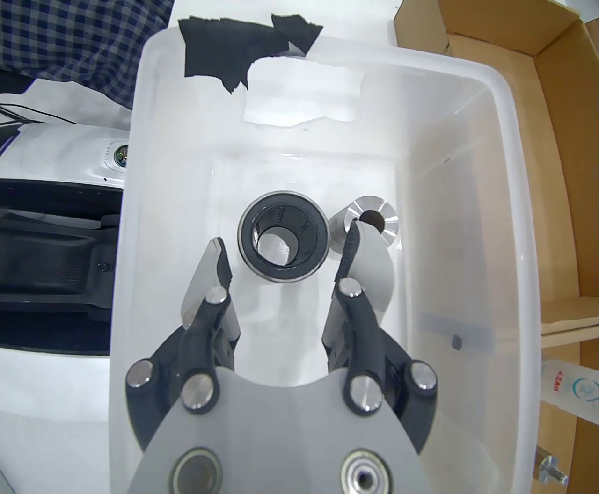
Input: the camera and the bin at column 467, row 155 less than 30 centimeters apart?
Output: Yes
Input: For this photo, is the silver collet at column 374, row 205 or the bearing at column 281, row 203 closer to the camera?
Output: bearing
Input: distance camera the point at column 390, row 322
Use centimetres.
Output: 18.8
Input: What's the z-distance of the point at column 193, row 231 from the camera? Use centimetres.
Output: 18.2
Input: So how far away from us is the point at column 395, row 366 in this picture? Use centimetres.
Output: 7.0
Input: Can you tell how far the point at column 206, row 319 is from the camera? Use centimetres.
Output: 7.9
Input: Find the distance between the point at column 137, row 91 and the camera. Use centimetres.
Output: 9.6
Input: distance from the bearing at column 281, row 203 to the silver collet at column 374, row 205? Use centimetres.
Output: 6.6
